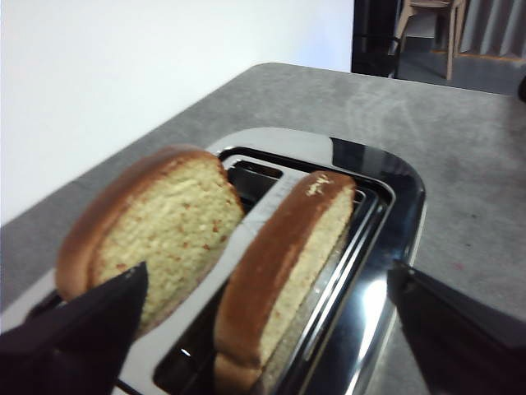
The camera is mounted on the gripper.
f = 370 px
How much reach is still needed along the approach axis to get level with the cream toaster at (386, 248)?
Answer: Still 48 millimetres.
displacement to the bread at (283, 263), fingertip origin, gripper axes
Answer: I'd say 5 millimetres right, 3 millimetres up and 1 millimetre forward.
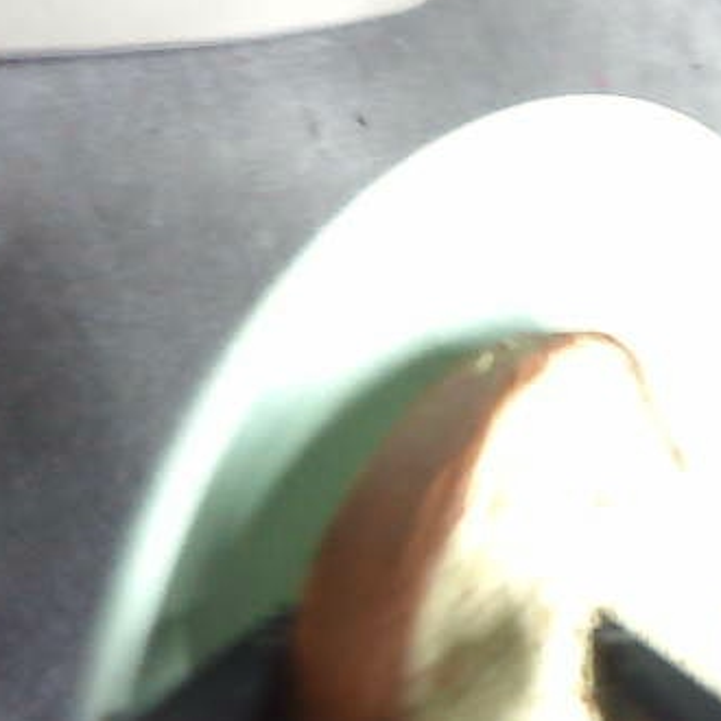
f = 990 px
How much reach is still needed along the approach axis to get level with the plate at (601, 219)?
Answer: Still 61 millimetres.
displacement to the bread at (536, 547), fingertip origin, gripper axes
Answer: I'd say 12 millimetres right, 14 millimetres up and 2 millimetres back.
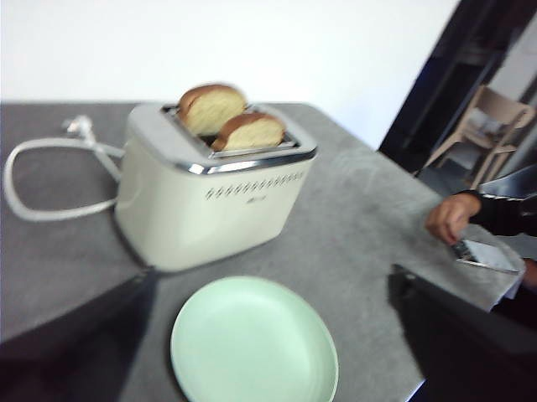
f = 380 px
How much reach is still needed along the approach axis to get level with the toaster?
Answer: Still 302 millimetres.
